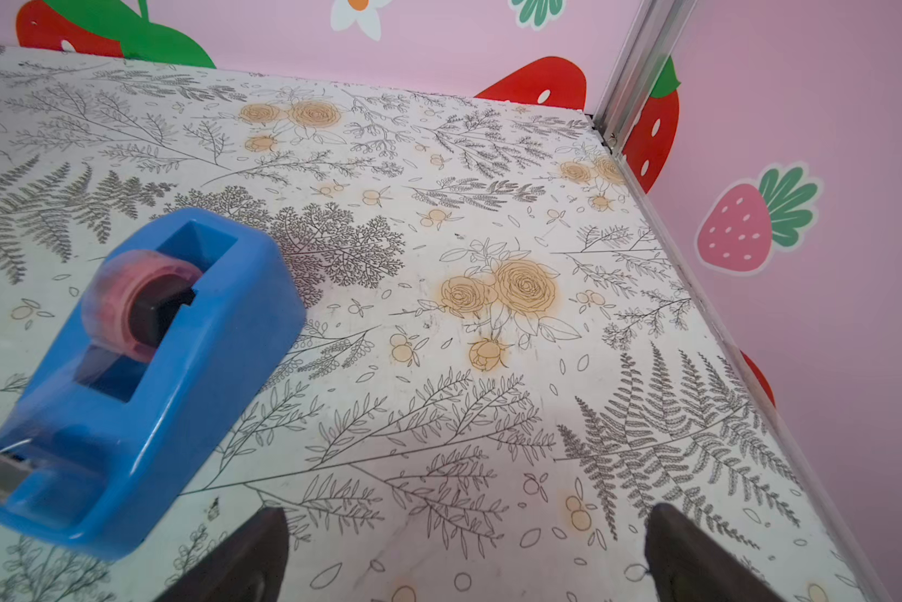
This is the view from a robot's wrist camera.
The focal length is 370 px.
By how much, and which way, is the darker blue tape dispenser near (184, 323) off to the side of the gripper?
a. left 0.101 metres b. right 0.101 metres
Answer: a
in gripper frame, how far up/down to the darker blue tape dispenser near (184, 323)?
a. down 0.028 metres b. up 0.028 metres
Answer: b
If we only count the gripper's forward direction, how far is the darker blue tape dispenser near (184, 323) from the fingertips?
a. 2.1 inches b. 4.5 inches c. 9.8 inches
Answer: a
